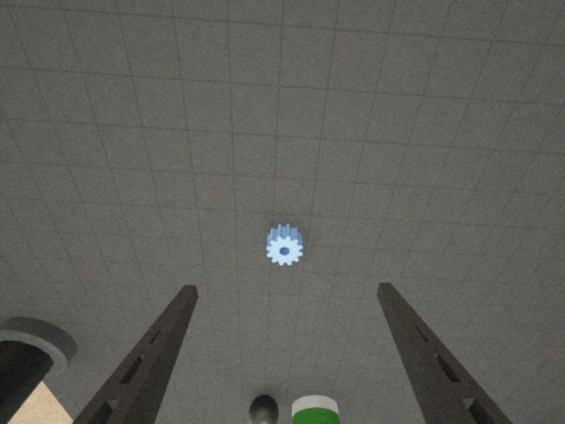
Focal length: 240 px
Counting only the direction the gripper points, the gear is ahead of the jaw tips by 0.102 meters.
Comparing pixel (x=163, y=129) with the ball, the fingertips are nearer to pixel (x=163, y=129).
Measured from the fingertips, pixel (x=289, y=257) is 0.122 meters away.
